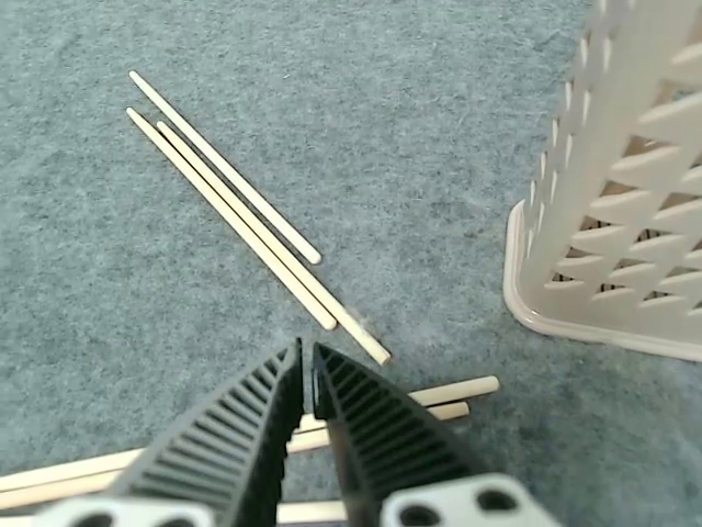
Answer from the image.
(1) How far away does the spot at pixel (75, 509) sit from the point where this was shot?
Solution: 7 cm.
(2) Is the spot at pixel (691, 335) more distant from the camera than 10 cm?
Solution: Yes.
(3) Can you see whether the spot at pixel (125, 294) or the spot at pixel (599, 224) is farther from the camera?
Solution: The spot at pixel (125, 294).
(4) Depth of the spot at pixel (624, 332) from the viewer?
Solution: 18 cm.
